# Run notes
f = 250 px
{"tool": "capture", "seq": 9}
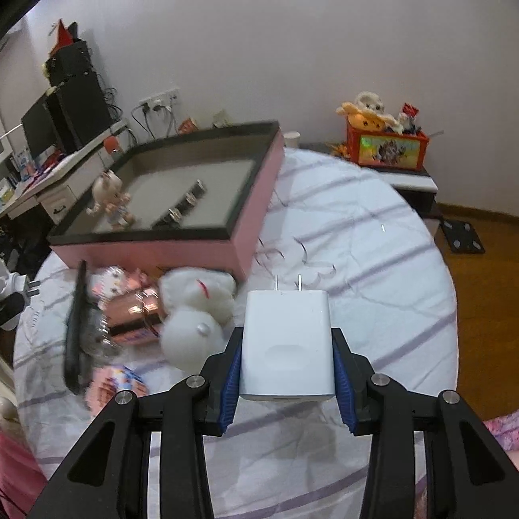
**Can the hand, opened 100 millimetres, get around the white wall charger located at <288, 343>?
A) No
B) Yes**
B) Yes

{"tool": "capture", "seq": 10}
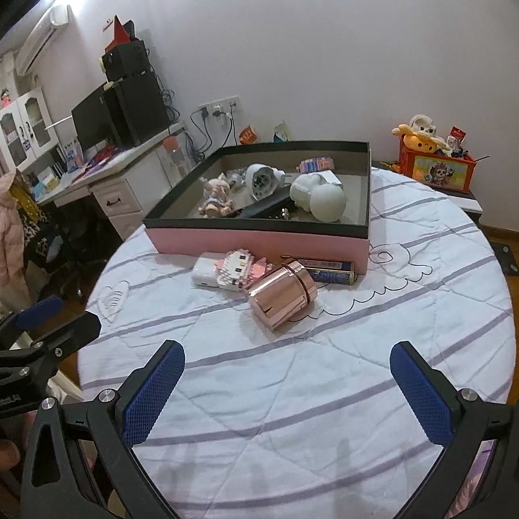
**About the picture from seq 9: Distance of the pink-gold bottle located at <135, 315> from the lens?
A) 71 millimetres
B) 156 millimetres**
B) 156 millimetres

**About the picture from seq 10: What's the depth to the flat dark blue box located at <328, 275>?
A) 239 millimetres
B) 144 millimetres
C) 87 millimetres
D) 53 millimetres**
A) 239 millimetres

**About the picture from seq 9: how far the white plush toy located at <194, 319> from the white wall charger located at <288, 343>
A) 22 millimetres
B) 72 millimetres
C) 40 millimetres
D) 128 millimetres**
B) 72 millimetres

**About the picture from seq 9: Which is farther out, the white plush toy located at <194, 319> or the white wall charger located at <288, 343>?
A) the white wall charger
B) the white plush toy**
B) the white plush toy

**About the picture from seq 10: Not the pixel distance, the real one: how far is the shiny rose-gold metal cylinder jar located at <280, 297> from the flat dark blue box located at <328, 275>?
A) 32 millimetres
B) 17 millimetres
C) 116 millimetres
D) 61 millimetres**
D) 61 millimetres

